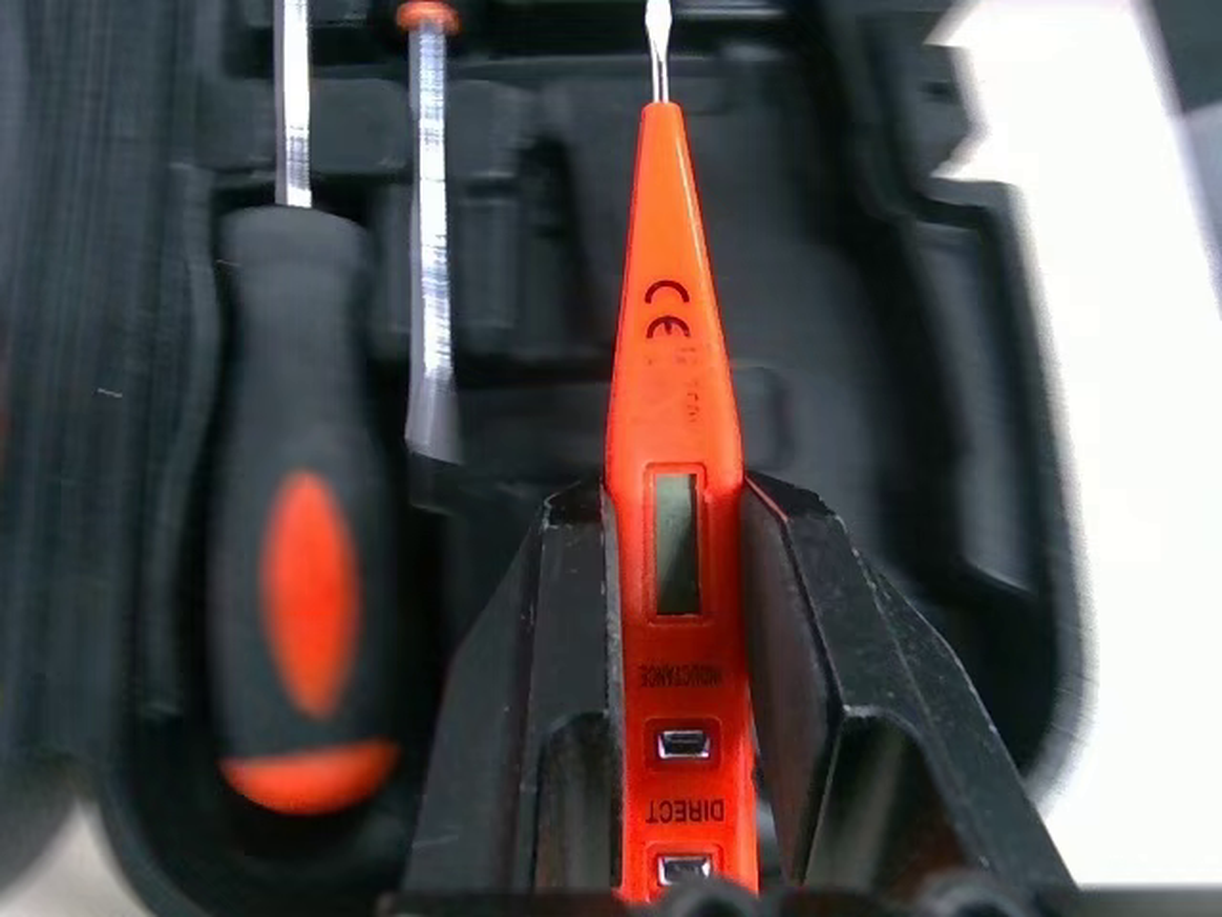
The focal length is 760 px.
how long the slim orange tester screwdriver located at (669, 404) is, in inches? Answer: 3.7 in
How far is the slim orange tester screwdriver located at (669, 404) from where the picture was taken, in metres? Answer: 0.090 m
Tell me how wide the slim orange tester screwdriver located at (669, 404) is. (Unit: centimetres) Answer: 1.5 cm
